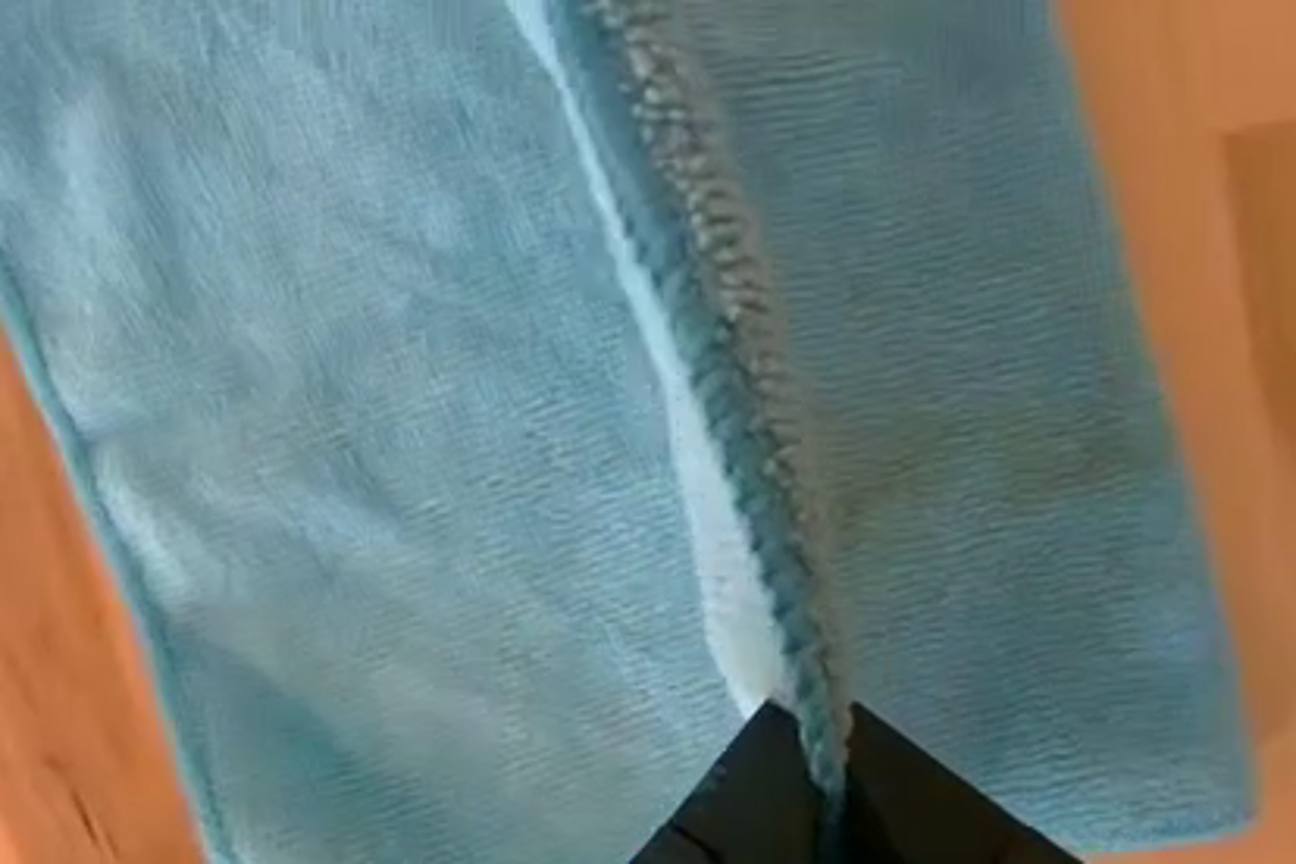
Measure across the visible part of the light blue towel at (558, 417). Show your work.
True size ≈ 20.5 cm
Edges: (78, 494), (1135, 325)
Size in the image = √((1135 − 78)² + (494 − 325)²) = 1070 px
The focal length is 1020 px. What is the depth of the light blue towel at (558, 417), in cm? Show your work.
Distance = focal length × true size ÷ size in the image = 1020 × 20.5 ÷ 1070 = 19.5 cm
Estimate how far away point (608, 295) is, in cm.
18.6
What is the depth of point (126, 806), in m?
0.206
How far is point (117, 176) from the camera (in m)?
0.186
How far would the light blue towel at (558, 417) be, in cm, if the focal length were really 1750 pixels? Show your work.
Distance = focal length × true size ÷ size in the image = 1750 × 20.5 ÷ 1070 = 33.5 cm
